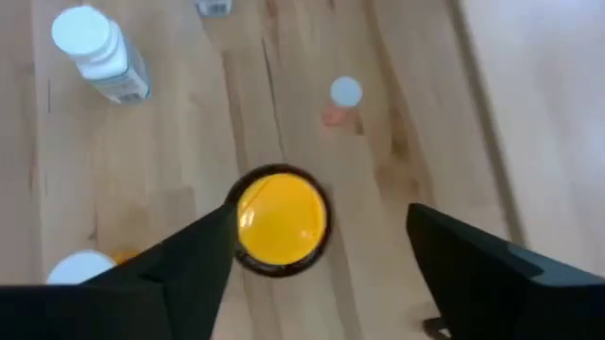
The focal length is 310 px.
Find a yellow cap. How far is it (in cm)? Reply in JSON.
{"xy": [280, 204], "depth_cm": 15.9}
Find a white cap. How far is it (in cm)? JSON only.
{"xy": [345, 90], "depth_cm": 25.8}
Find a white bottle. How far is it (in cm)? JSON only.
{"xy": [89, 37], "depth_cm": 22.1}
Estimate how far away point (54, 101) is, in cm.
29.2
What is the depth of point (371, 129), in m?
0.321
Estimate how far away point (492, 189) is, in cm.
32.2
